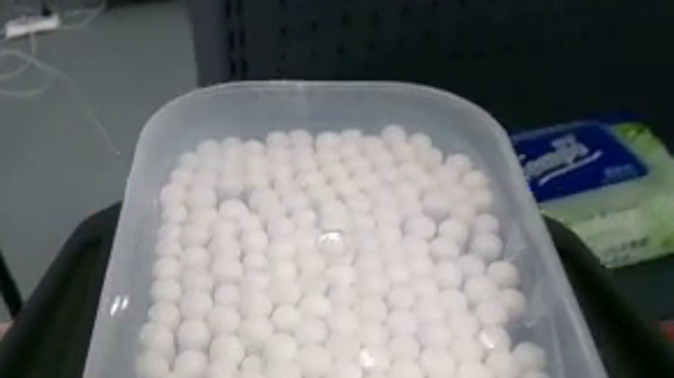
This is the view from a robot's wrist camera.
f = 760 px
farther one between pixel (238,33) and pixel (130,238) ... Pixel (238,33).
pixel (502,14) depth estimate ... 0.639 m.
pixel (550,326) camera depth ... 0.103 m.
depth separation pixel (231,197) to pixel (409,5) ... 0.481 m.
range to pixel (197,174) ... 0.125 m.
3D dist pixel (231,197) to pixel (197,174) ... 0.008 m.
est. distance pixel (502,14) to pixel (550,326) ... 0.567 m.
